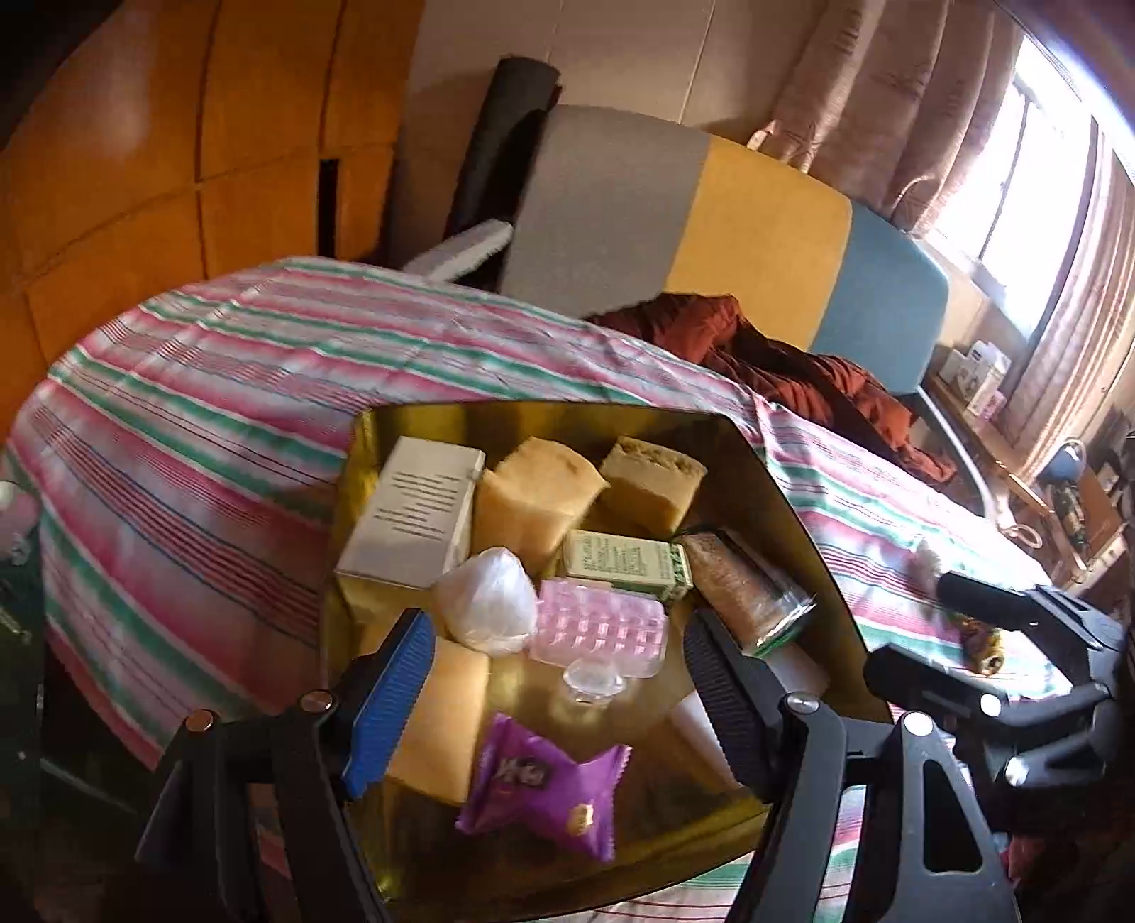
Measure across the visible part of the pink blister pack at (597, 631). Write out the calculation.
Real size ≈ 3.8 cm
Edge pixels: (593, 663), (605, 587)
Size in the image = √((605 - 593)² + (663 - 587)²) = 77 px
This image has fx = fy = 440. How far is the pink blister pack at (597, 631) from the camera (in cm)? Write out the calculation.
Depth = focal length × real size / size in the image = 440 × 3.8 / 77 = 21.7 cm
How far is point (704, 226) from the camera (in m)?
0.802
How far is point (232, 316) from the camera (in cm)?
40.3
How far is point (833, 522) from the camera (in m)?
0.353
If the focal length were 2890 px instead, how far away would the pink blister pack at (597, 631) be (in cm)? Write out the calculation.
Depth = focal length × real size / size in the image = 2890 × 3.8 / 77 = 142.6 cm
